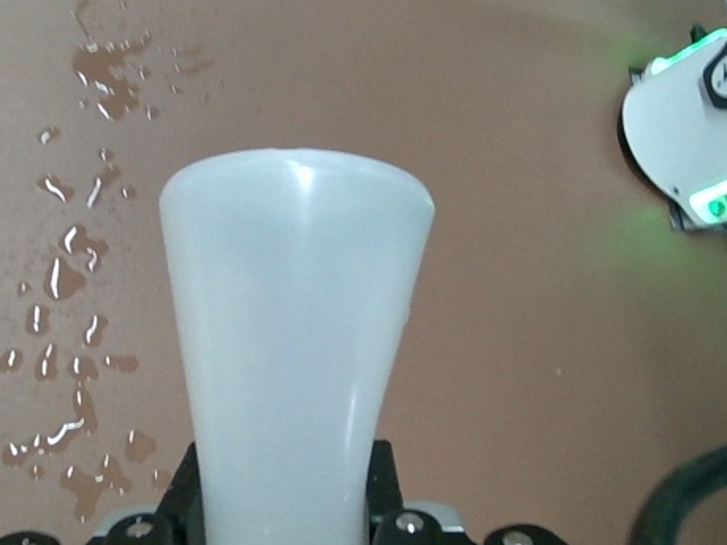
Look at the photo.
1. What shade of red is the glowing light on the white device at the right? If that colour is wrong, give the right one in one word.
Green
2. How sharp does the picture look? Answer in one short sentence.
The picture is slightly soft and grainy, but the main shapes are clear.
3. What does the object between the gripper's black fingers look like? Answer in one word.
Cup
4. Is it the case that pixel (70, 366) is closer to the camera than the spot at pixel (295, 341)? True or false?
false
